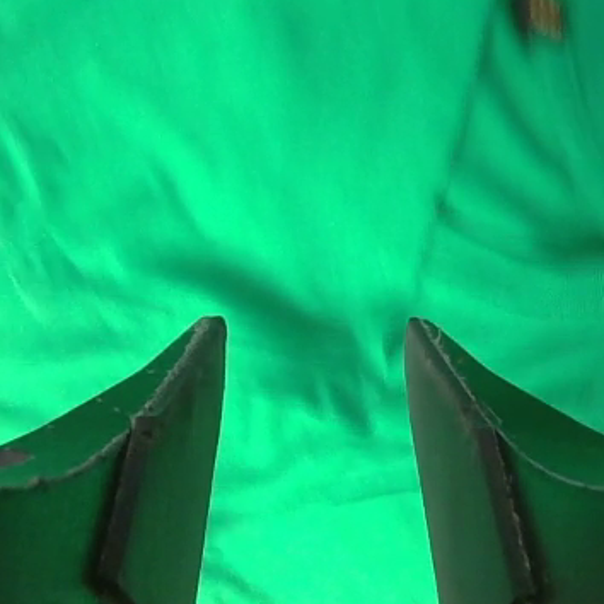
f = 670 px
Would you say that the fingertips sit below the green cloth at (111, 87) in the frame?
Yes.
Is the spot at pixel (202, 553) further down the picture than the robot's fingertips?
Yes.
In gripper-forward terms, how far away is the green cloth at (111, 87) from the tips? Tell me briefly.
11.1cm in the pointing direction.
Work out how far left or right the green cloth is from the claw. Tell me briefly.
Maybe 7.0cm to the left.
